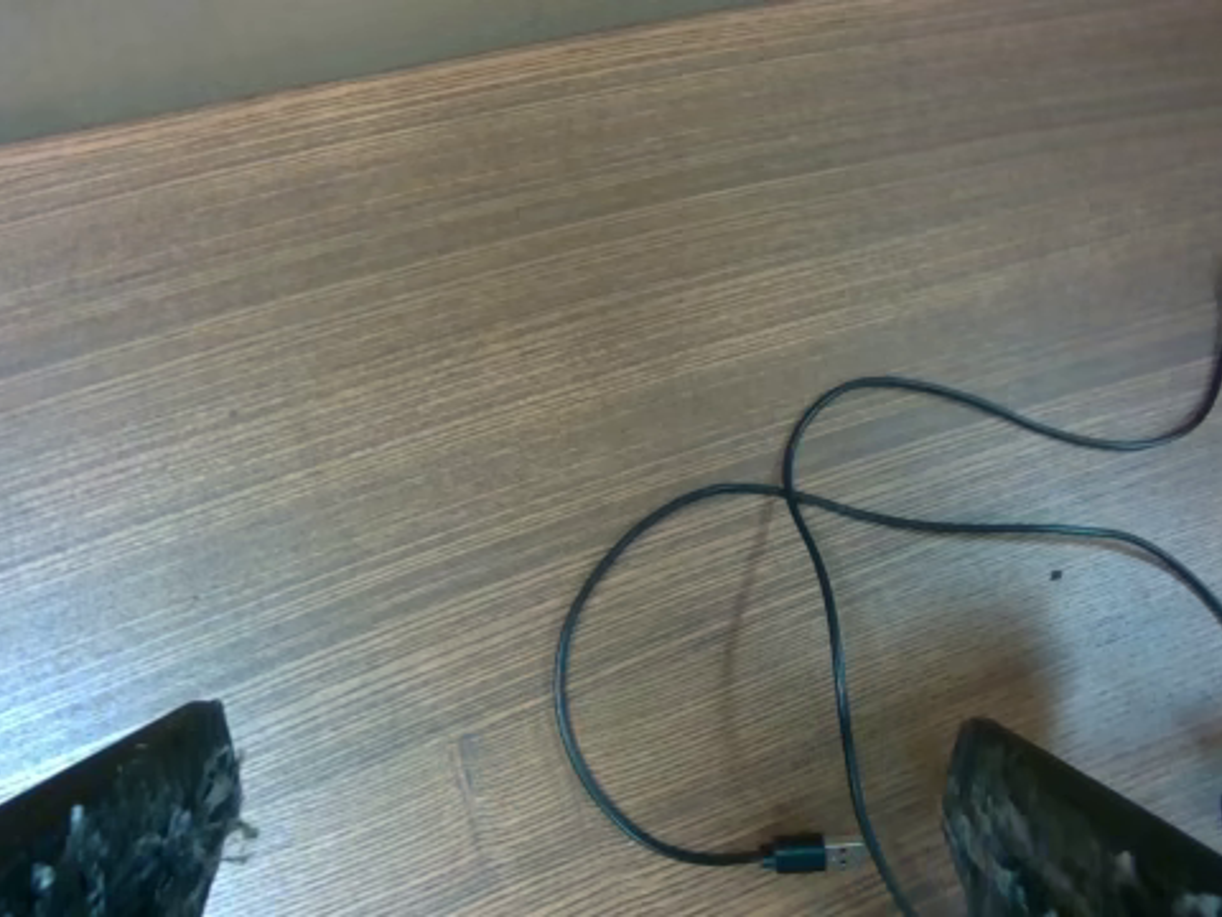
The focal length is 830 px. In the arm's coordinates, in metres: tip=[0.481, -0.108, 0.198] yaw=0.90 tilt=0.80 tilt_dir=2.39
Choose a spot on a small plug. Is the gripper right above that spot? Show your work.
Small plug: at (800, 854)
Where the gripper would land: (546, 749)
Offset right in the image ≈ 0.087 m
Offset up in the image ≈ -0.033 m
Image right, in the arm's axes = (cos(yaw), sin(yaw)) = (cos(0.90), sin(0.90)) = (0.622, 0.783)
Image up, in the arm's axes = (-sin(yaw), cos(yaw)) = (-0.783, 0.622)
Move = offset right × image right + offset up × image up = 0.087 × (0.622, 0.783) + (-0.033) × (-0.783, 0.622) = (0.080, 0.048) m
Target = tip + move = (0.481, -0.108) + (0.080, 0.048) = (0.561, -0.060) m
Distance to move = √(0.080² + 0.048²) = 0.093 m
Lined up (within 0.02 m)? 0.093 ≥ 0.02, so no
